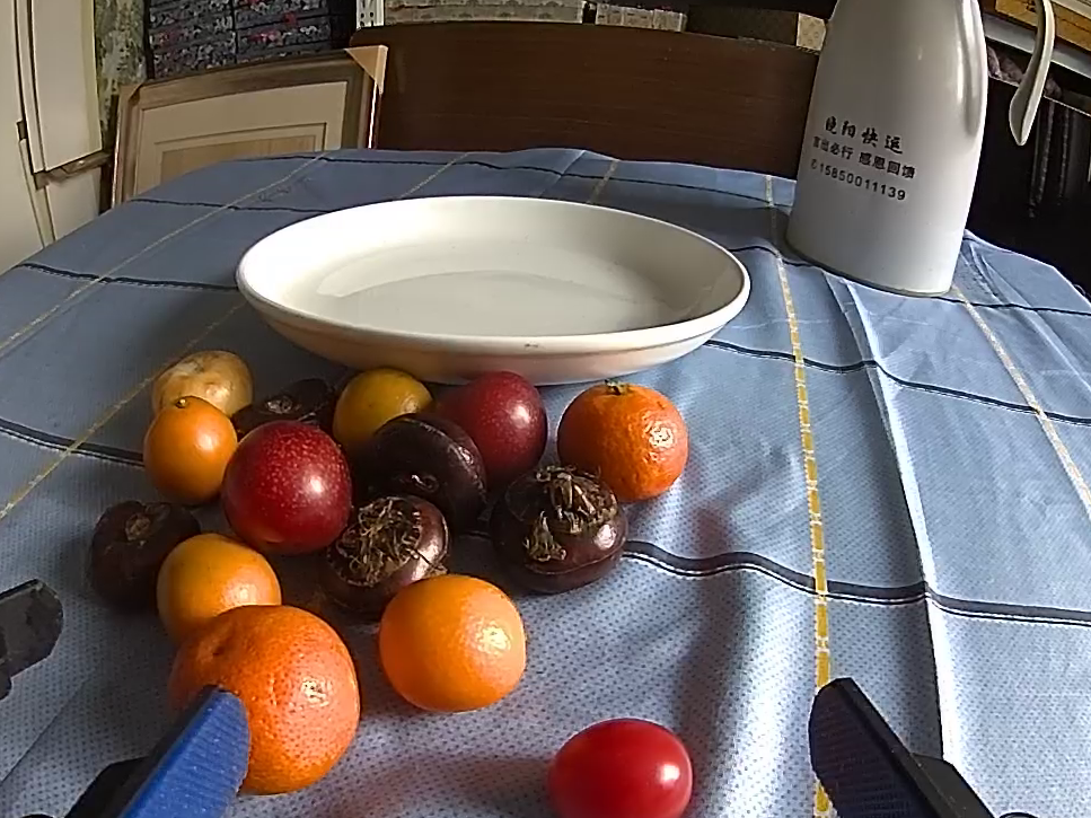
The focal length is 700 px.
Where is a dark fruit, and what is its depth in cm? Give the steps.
Position in the image: (556, 525)
Endpoints: (497, 552), (619, 504)
Size in pixels = √((619 - 497)² + (552 - 504)²) = 131 px
Real size ≈ 4.0 cm
Depth = focal length × real size / size in pixels = 700 × 4.0 / 131 = 21.4 cm
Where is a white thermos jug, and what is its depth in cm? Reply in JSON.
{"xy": [888, 164], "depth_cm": 39.0}
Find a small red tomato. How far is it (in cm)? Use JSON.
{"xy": [618, 780], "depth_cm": 13.9}
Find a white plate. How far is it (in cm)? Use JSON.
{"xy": [543, 291], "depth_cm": 37.6}
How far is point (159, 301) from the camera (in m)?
0.383
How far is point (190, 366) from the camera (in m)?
0.258
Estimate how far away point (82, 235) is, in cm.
49.2
